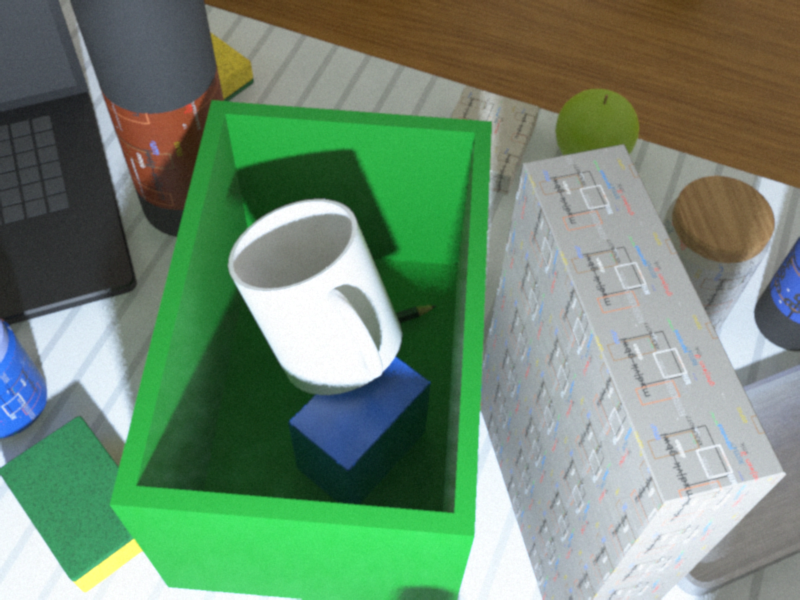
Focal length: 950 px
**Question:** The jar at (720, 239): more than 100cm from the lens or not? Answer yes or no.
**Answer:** No.

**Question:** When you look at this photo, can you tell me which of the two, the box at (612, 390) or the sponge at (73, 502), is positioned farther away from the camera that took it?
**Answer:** The sponge.

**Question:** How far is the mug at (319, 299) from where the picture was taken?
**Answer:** 58.7cm.

